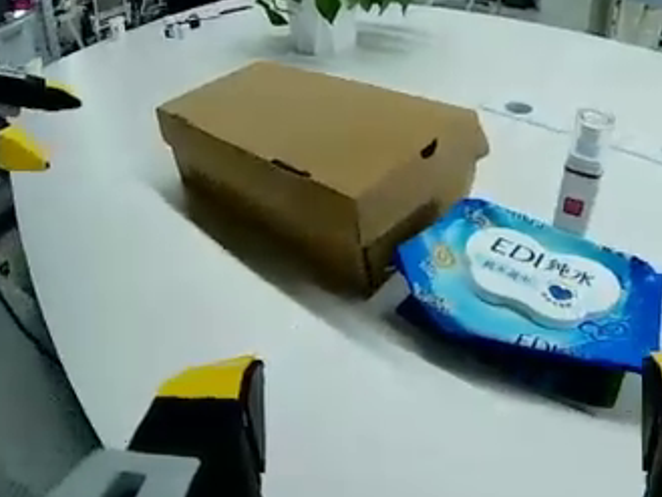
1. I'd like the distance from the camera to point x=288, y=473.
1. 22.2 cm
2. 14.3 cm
1
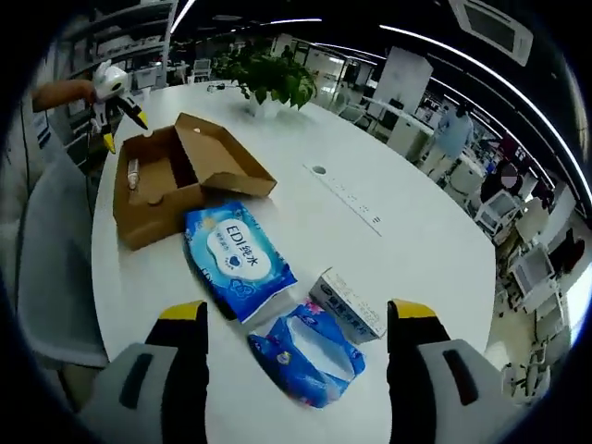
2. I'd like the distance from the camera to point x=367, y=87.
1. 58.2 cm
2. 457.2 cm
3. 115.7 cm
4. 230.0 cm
2
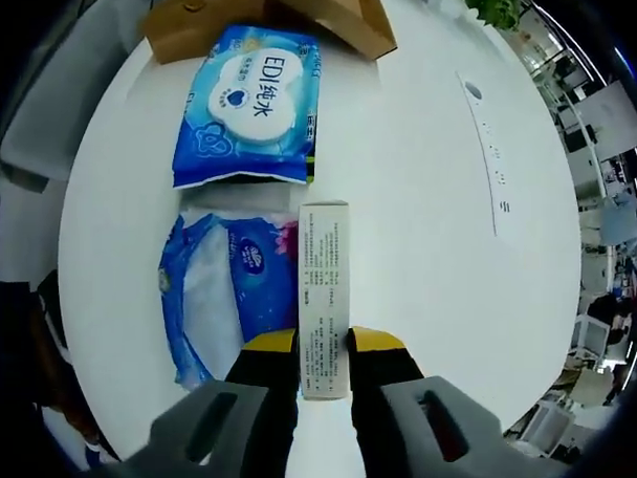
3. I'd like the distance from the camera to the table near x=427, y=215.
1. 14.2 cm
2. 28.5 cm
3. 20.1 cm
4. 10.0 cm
3
